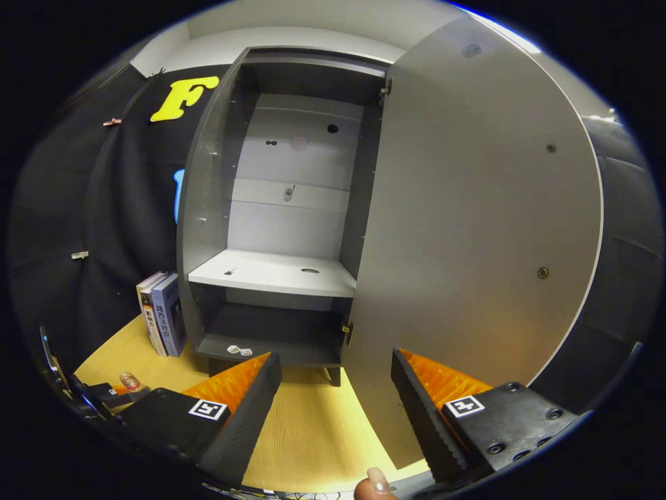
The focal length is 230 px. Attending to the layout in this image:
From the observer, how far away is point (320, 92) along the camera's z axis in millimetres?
516

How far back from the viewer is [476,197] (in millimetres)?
184

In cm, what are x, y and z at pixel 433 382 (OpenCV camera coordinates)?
(5.3, 7.9, 8.8)

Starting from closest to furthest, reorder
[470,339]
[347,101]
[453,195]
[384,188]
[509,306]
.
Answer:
[509,306] → [470,339] → [453,195] → [384,188] → [347,101]

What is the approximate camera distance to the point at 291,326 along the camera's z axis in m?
0.594

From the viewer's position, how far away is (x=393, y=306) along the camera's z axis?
1.025 ft

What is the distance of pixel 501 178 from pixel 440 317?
0.579 ft

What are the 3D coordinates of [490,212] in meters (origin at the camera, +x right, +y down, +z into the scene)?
(0.146, -0.040, 0.166)

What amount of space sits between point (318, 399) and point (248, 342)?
9.57 inches

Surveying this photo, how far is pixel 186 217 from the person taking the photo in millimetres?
333

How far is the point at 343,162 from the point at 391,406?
0.686 meters

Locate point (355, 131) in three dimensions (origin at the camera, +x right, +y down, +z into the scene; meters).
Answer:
(0.070, -0.425, 0.609)

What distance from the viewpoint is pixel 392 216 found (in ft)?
1.126

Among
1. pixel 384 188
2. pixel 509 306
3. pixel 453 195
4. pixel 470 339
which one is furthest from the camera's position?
pixel 384 188

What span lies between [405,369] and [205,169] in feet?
1.552

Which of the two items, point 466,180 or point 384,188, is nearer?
point 466,180

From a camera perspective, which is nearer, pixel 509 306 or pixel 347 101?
pixel 509 306

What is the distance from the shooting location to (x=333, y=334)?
582 mm

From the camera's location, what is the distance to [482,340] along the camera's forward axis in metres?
0.154

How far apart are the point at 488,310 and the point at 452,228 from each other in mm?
107

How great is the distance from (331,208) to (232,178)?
308mm

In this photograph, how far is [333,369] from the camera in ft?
1.742

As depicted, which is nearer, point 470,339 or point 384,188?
point 470,339
